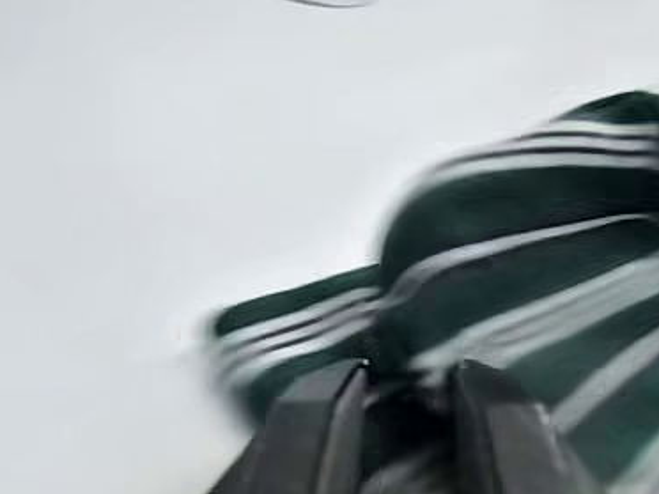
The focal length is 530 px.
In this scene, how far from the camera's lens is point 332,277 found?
0.128 meters

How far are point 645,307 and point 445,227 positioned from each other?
55 millimetres

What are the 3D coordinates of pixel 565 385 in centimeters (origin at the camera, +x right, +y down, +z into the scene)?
(4.9, 2.9, 10.5)

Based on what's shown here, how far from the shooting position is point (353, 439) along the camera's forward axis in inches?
2.93

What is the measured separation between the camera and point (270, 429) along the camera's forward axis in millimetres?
71

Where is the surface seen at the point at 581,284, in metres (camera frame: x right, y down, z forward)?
(0.063, 0.009, 0.128)

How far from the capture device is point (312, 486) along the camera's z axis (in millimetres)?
61

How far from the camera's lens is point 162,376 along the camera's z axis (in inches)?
4.53

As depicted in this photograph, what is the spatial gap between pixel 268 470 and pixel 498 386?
3.6 cm

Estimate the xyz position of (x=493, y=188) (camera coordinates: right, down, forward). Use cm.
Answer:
(4.2, -1.5, 13.7)

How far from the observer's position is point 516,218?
0.443 feet

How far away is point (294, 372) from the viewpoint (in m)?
0.107

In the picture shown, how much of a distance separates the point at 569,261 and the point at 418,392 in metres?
0.061

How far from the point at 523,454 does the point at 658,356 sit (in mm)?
74

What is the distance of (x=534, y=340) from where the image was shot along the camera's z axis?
113mm

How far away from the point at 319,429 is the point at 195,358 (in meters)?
0.057

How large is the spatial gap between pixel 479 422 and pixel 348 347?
46 millimetres

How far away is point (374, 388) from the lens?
10.1 cm
